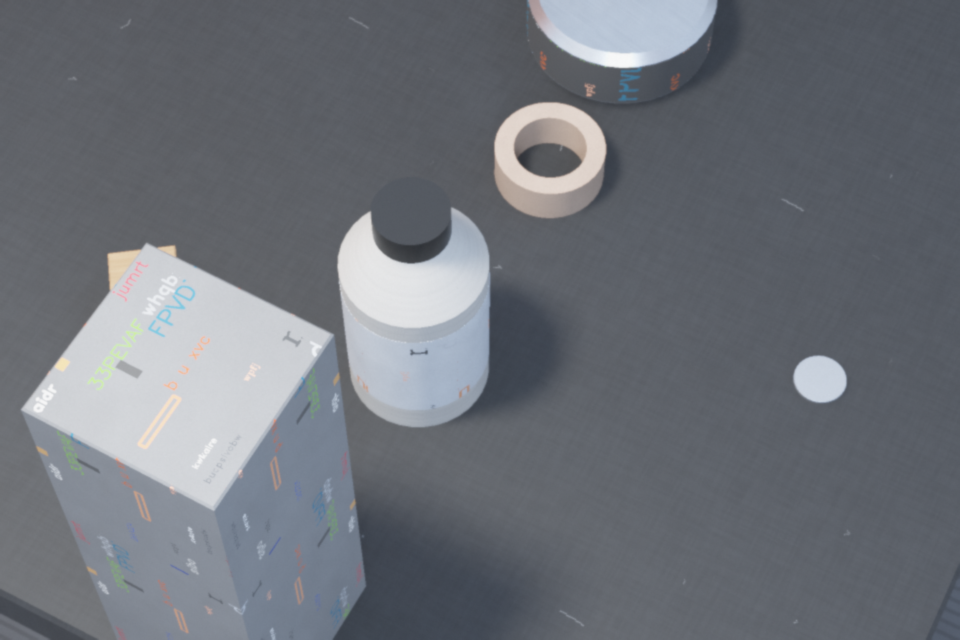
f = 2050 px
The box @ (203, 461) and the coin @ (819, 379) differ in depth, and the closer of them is the box.
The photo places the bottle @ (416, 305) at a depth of 769 mm.
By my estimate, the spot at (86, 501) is 663 mm from the camera.
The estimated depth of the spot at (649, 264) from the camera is 883 mm.
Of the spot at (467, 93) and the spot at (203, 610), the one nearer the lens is the spot at (203, 610).
